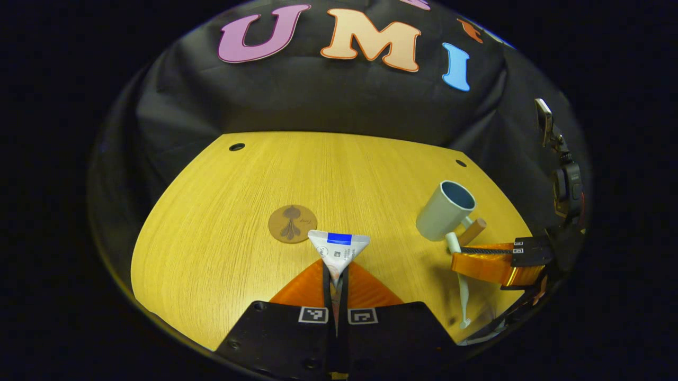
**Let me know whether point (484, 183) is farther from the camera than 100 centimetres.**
no

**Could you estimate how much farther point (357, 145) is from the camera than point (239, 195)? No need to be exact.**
24 centimetres

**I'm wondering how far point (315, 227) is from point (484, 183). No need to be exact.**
66 centimetres

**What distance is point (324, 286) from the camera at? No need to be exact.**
10 centimetres

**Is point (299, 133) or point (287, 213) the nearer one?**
point (287, 213)

